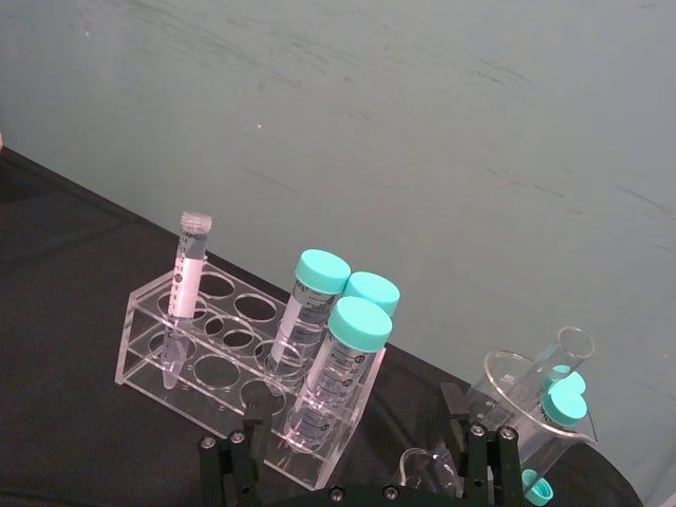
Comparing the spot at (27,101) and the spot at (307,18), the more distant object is the spot at (27,101).
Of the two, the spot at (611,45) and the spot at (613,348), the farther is the spot at (613,348).
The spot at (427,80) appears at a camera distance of 655 mm.
